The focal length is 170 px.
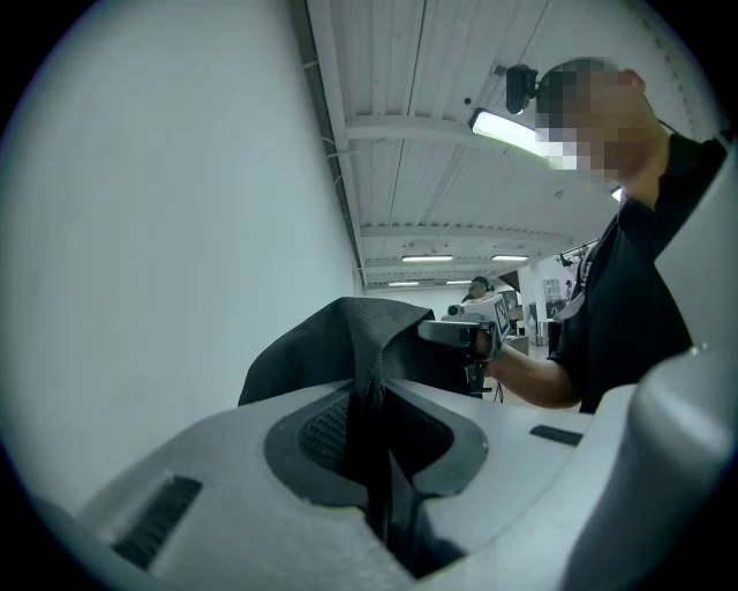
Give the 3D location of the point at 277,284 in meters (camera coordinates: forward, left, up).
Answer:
(0.559, 0.312, 0.037)

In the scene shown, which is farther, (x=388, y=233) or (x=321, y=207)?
(x=388, y=233)

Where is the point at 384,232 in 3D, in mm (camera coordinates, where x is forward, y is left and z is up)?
(2896, -283, 1083)

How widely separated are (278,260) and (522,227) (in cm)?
425.0

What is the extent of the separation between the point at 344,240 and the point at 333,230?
69.3 cm

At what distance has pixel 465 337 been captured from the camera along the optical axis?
0.209 metres

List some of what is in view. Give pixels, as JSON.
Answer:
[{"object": "backpack", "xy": [328, 345]}]

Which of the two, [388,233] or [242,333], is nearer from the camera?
[242,333]

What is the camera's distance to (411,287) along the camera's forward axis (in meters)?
5.261

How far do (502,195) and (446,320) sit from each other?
2.798m

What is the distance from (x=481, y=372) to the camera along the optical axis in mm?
222

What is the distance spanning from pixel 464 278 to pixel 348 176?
4.601 meters

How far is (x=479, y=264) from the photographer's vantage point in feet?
14.365

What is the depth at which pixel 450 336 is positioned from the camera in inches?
8.03

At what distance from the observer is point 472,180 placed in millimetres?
1723

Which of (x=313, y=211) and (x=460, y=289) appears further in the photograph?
(x=460, y=289)

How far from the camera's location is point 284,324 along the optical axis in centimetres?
58.6

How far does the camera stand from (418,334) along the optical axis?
199 mm
